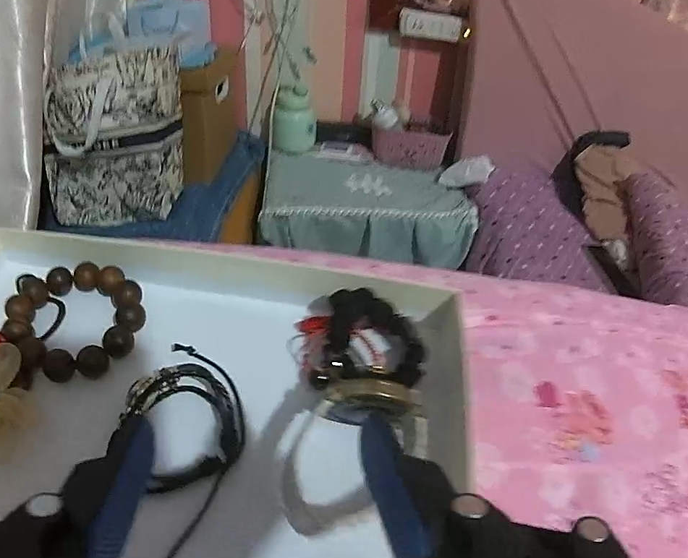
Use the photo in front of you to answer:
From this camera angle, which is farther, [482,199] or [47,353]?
[482,199]

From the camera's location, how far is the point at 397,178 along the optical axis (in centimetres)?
103.0

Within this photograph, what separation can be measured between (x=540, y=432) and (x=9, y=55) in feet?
2.291

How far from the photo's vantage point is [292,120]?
1027mm

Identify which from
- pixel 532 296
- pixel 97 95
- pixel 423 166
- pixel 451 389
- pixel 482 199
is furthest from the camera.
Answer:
pixel 423 166

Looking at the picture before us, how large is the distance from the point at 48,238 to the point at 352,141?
0.961 m

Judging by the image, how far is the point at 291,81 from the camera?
1.032 meters

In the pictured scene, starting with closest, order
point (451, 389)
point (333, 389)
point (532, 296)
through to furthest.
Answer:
point (333, 389) → point (451, 389) → point (532, 296)

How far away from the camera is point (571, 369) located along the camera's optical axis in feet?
0.850

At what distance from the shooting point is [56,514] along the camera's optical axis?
6.0 centimetres

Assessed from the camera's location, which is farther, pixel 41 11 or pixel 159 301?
pixel 41 11

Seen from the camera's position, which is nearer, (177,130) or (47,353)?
(47,353)

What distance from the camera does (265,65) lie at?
1013 mm

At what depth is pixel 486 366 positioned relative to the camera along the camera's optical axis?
0.849 ft

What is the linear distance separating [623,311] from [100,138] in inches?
30.37

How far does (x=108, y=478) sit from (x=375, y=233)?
871 millimetres

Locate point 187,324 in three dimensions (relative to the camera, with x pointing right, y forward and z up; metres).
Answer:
(-0.095, 0.257, -0.027)

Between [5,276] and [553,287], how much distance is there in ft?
1.376

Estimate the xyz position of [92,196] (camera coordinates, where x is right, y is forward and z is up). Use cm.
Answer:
(-46.4, 72.9, 16.3)

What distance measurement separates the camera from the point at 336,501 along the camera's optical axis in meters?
0.193

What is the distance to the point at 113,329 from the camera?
0.228 meters

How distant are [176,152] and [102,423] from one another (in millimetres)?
663

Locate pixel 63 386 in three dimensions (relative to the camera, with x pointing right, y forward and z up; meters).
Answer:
(-0.157, 0.211, -0.061)
